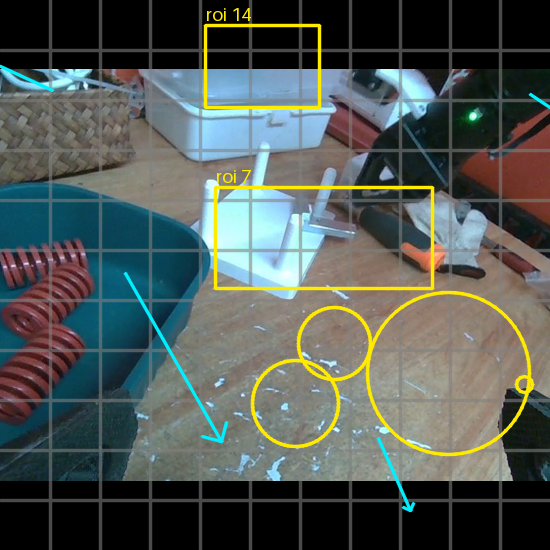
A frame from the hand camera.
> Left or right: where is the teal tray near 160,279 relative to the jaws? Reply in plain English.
Left, as far as I can tell.
